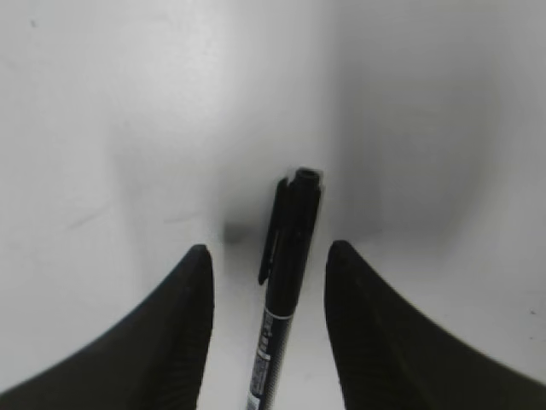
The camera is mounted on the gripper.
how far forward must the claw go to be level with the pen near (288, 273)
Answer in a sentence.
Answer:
Depth-wise, along the approach, the pen near (288, 273) lies in front of the fingers by 8 millimeters.
